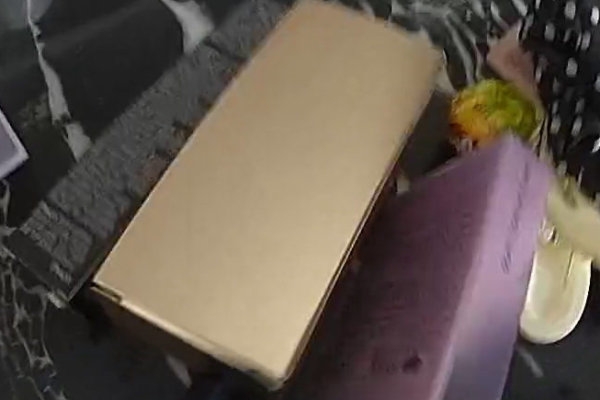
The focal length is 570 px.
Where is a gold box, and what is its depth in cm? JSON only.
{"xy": [230, 259], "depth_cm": 11.3}
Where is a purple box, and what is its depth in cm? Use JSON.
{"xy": [398, 396], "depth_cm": 10.0}
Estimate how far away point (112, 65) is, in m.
0.180
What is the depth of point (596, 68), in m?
0.127
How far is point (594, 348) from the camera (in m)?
0.155
